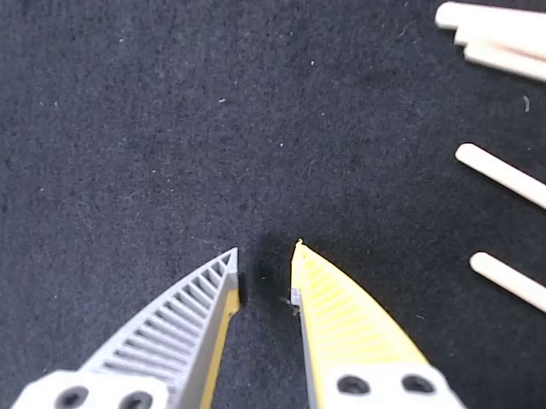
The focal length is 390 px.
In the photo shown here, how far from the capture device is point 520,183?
4.35 inches

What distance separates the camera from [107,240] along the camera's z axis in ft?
0.434

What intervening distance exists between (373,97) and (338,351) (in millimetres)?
75

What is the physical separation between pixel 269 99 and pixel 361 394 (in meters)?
0.087

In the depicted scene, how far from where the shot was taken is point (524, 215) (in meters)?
0.112

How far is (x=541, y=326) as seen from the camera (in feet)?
0.366

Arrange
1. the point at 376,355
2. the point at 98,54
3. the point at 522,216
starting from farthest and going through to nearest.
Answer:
the point at 98,54, the point at 522,216, the point at 376,355

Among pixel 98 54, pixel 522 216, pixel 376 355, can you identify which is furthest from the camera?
pixel 98 54

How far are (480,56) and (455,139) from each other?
0.080ft

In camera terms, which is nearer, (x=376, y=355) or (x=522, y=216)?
(x=376, y=355)

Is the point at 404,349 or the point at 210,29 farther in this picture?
the point at 210,29

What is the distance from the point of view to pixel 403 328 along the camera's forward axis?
4.64 inches

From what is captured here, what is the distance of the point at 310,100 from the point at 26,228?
0.353ft

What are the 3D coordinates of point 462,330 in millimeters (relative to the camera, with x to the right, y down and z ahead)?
(59, 39, 115)

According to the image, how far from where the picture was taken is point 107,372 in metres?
0.076

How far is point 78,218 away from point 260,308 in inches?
2.74

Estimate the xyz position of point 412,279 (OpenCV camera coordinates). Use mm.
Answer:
(45, 24, 117)

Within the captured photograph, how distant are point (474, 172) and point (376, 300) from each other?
4.8cm

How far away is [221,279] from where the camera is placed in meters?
0.105

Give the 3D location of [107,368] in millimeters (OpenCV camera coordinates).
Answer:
(-31, 33, 77)

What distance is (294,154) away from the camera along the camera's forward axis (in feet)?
0.401

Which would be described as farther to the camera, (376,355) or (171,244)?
(171,244)

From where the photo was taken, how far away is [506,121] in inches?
4.44
